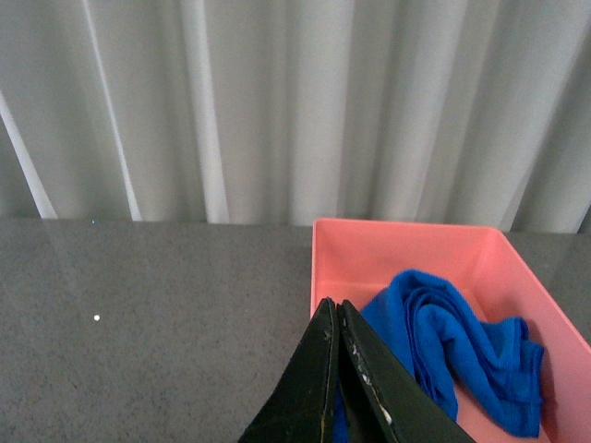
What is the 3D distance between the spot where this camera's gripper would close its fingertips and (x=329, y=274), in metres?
0.437

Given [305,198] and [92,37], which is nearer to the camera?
[92,37]

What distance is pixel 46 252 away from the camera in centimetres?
58.9

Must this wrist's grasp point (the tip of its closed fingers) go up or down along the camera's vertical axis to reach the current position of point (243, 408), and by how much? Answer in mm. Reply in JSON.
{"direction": "down", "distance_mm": 165}

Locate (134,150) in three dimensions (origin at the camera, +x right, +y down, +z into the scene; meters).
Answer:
(-0.266, -0.124, 0.604)

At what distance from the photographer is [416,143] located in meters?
0.571

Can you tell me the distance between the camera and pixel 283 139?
2.054 ft

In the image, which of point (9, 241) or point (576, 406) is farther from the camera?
point (9, 241)

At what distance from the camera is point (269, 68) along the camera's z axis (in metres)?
0.558

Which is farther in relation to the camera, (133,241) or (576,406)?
(133,241)

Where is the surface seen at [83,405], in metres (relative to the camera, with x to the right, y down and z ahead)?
(-0.218, 0.185, 0.373)

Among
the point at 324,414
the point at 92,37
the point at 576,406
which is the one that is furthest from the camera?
the point at 92,37

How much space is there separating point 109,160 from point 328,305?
0.669m

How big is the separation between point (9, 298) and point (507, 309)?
2.132ft

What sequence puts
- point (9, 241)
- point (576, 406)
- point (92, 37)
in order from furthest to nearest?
point (9, 241)
point (92, 37)
point (576, 406)

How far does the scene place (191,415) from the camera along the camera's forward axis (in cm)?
36.8

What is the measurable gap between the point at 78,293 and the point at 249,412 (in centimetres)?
30.7

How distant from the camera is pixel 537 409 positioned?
0.347 meters

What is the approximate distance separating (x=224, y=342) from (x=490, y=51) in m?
0.546

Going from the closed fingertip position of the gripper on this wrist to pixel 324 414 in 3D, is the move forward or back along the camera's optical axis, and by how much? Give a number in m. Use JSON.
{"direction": "back", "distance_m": 0.039}

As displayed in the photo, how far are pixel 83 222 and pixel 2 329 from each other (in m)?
0.255

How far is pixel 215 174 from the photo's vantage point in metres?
0.626

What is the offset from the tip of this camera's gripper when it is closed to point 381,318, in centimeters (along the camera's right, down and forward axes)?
(8.7, 8.0, 30.3)

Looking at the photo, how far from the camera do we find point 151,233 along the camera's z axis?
649 mm

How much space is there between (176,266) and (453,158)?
1.602 ft

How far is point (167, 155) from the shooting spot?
64.1cm

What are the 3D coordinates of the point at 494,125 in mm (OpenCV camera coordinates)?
(312, -157, 573)
